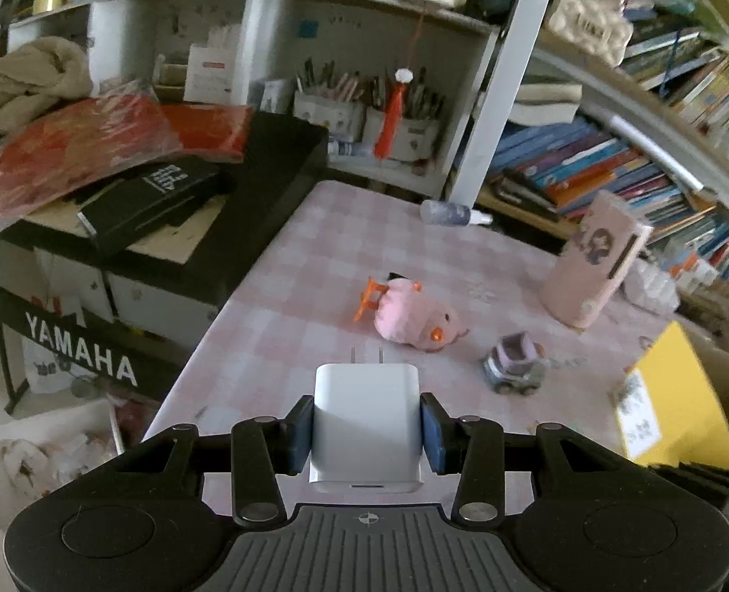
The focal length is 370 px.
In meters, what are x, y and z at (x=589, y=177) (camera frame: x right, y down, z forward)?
(0.391, -0.211, 0.545)

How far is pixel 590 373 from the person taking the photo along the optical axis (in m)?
0.355

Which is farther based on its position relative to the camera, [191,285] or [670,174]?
[670,174]

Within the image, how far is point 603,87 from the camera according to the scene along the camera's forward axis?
475 millimetres

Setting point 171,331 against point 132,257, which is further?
point 171,331

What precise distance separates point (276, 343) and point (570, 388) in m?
0.286

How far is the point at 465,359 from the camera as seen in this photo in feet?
1.077

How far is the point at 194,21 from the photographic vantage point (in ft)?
2.088

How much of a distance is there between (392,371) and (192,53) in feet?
2.305

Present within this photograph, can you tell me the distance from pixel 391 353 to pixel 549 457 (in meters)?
0.241

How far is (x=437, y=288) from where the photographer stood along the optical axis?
1.311ft

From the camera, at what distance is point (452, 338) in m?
0.312

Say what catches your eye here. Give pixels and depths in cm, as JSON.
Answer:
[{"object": "white plug charger", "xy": [366, 418], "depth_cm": 12.0}, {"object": "pink plush chick", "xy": [411, 320], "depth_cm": 29.8}, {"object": "pink checked table", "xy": [288, 288], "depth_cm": 34.5}, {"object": "small grey toy car", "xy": [514, 365], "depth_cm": 29.0}, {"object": "black keyboard case", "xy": [178, 208], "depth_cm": 34.8}]

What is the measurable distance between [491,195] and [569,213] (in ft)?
0.561

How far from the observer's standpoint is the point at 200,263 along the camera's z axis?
0.331m

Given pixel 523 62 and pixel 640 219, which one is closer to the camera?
pixel 640 219

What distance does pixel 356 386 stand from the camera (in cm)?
12.7

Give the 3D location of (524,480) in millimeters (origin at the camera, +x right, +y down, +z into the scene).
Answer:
(121, 139, 240)
